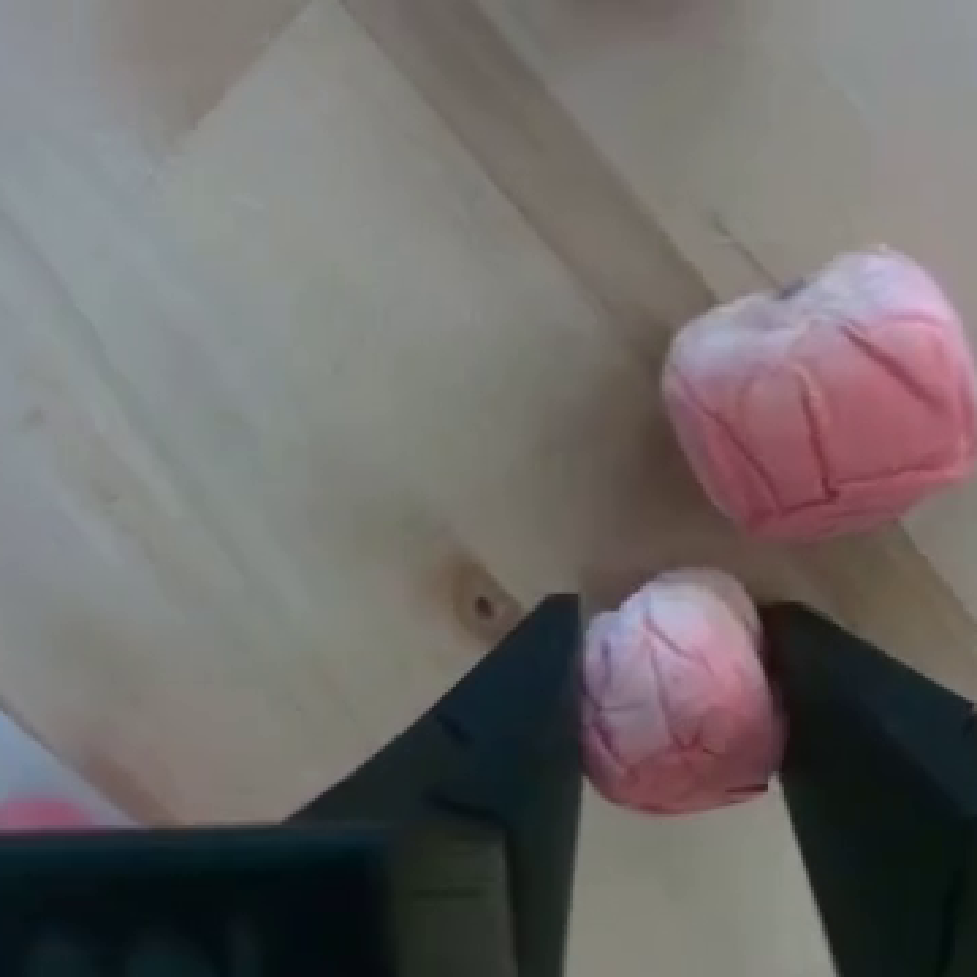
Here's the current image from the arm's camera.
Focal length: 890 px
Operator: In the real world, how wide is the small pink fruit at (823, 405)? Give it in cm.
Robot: 2.9
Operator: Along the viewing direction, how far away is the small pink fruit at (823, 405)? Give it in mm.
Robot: 86
